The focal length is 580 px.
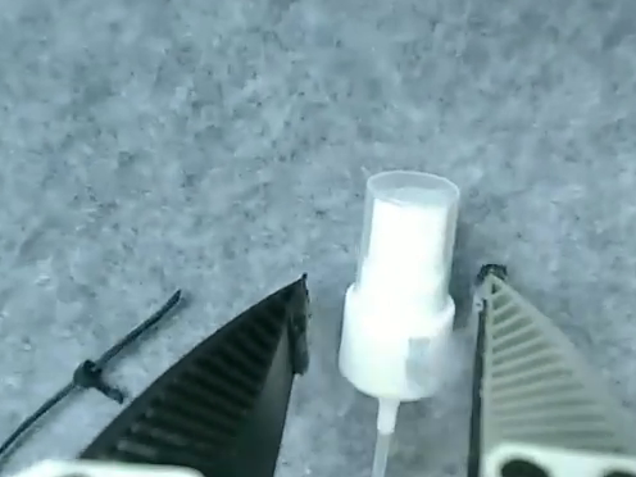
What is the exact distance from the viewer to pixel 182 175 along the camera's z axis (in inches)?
4.72

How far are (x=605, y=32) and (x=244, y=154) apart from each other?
71mm

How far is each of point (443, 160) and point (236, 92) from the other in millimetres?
42

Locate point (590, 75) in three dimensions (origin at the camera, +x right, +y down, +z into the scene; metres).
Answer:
(0.050, -0.030, 0.103)

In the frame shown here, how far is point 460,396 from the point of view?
0.137m

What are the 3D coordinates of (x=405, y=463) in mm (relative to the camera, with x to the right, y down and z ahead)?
(22, 56, 147)

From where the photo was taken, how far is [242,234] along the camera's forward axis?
0.408 feet

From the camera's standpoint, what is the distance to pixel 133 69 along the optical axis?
0.366 feet

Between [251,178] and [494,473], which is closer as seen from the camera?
[494,473]

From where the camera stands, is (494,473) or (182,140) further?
(182,140)

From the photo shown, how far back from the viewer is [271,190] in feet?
0.391

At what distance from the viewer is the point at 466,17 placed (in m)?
0.101

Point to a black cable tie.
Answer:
(89,373)

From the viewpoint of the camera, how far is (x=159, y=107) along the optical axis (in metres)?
0.114

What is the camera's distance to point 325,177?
0.383ft

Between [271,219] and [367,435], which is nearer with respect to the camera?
[271,219]

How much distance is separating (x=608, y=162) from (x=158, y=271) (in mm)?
96

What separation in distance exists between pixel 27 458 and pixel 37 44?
0.110 m
